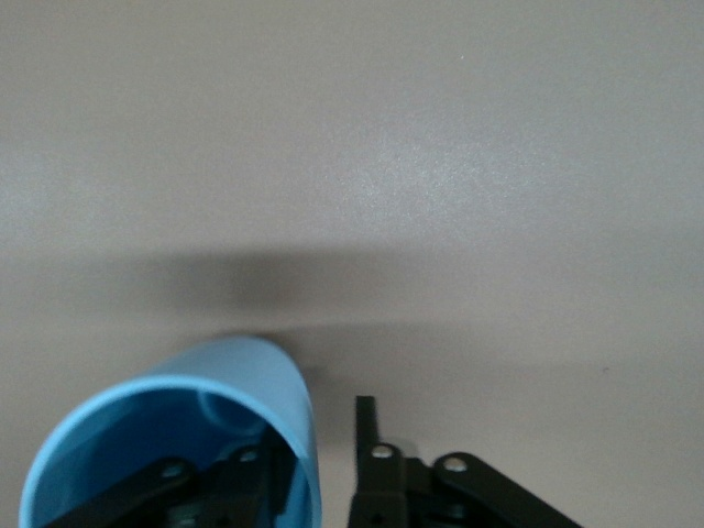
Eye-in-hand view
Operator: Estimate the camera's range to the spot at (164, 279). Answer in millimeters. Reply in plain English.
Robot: Depth: 206 millimeters.
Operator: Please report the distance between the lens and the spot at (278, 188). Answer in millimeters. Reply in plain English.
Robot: About 202 millimeters from the camera.
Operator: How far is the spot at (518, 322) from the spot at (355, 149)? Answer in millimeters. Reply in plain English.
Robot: Straight line: 115 millimeters.
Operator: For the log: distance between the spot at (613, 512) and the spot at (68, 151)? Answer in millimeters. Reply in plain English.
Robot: approx 323 millimeters
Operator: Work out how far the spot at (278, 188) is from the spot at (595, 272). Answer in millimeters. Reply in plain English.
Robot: approx 157 millimeters
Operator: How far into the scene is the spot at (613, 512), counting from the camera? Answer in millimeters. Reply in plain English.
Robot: Looks like 216 millimeters.
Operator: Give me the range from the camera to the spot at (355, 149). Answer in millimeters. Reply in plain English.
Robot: Somewhere near 199 millimeters.
